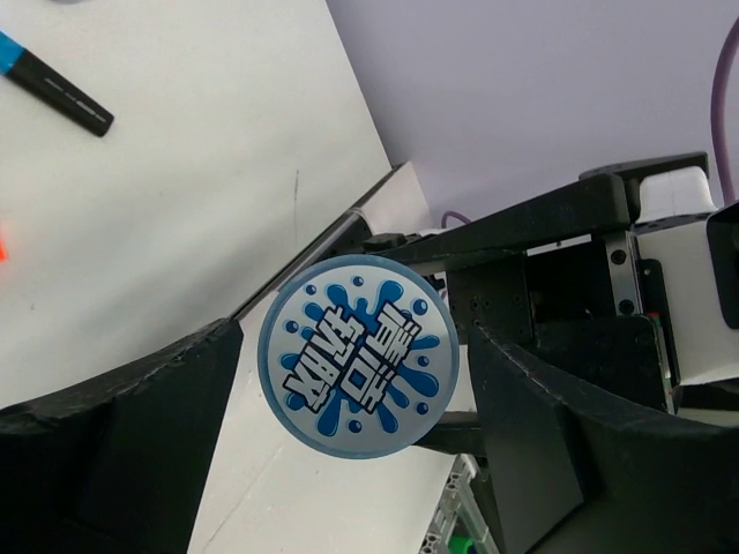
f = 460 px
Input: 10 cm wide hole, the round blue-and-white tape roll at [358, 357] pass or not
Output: yes
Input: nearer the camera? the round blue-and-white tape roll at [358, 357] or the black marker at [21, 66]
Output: the round blue-and-white tape roll
